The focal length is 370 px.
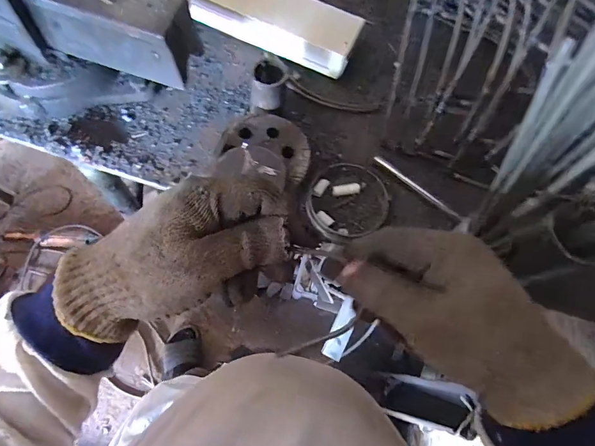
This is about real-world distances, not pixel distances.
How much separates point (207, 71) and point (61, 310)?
15.55 inches

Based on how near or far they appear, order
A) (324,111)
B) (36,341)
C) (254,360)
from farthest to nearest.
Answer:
(324,111) → (254,360) → (36,341)

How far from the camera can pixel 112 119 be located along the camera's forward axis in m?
0.45

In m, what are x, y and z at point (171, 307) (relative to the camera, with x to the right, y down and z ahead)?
(-0.072, 0.048, 0.207)

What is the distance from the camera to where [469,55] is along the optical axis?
39.3 centimetres

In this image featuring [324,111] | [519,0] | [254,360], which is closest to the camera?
[254,360]

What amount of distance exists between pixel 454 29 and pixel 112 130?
40.3 centimetres

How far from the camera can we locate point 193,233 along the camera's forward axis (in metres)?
0.21

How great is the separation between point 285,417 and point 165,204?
16.3 centimetres

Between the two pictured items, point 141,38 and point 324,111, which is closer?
point 141,38

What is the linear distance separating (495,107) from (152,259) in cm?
37.3

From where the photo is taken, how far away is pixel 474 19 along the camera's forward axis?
0.39 meters

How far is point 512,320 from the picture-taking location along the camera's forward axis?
0.671ft

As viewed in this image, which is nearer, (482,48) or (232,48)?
(482,48)

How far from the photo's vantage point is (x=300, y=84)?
497mm

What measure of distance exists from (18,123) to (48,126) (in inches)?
1.47

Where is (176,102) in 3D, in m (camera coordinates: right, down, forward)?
(-0.159, -0.157, 0.475)

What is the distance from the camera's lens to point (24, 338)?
0.648 feet

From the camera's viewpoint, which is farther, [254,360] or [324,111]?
[324,111]

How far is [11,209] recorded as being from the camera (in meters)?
1.27

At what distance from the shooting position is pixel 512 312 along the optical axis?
0.20 metres

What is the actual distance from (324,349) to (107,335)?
0.89 meters

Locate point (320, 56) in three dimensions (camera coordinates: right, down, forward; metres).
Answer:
(0.029, -0.215, 0.481)
